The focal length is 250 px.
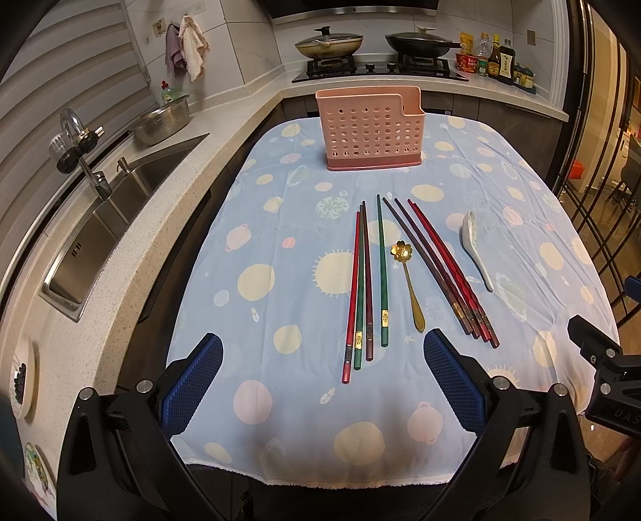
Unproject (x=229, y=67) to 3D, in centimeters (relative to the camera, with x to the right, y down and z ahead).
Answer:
(-36.1, -75.8, 69.8)

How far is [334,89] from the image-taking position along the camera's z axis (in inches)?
14.21

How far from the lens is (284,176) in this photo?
1.468 ft

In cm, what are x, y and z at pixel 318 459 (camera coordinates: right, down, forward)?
(-0.2, 18.5, 17.3)

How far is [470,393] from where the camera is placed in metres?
0.06

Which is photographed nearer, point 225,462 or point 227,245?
point 225,462

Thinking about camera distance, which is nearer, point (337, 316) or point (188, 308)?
point (337, 316)

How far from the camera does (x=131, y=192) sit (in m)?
0.63

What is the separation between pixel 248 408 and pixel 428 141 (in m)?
0.59

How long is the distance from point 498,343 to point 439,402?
94 mm

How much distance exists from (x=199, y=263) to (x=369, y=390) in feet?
0.98

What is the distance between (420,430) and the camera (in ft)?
0.58

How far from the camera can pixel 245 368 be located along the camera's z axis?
0.24 m

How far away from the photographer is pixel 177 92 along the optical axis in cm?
75.8

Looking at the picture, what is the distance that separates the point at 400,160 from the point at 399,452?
44.5 cm

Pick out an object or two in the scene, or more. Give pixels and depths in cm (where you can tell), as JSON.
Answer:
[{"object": "steel sink", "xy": [108, 223]}, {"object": "pink perforated utensil holder", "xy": [370, 127], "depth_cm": 36.4}, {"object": "metal bowl", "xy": [164, 122], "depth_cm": 64.8}, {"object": "white ceramic spoon", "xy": [470, 248], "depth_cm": 28.2}, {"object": "gold flower spoon", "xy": [408, 280], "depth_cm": 27.9}]

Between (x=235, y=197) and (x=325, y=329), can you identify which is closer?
(x=325, y=329)

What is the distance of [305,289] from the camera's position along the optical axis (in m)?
0.29
